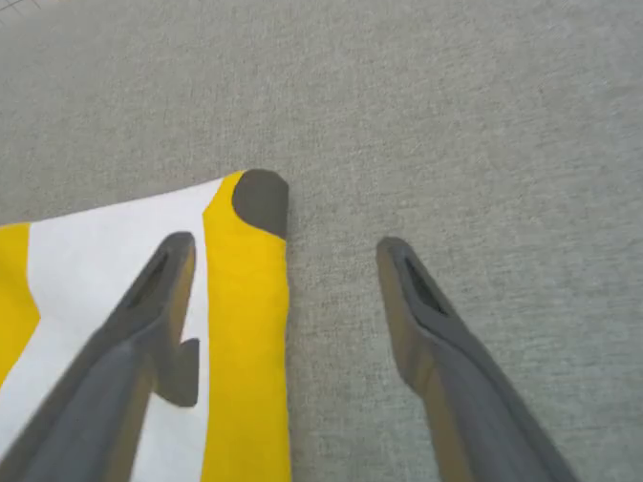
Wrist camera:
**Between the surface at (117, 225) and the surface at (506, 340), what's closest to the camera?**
surface at (506, 340)

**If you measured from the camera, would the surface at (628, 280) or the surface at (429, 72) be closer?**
surface at (628, 280)

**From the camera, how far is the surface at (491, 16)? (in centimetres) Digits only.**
19.8

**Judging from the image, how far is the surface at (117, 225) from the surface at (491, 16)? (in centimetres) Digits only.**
17.4

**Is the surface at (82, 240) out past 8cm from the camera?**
yes

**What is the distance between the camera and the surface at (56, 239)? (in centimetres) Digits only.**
17.4

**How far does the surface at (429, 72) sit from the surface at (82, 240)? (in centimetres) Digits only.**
15.3

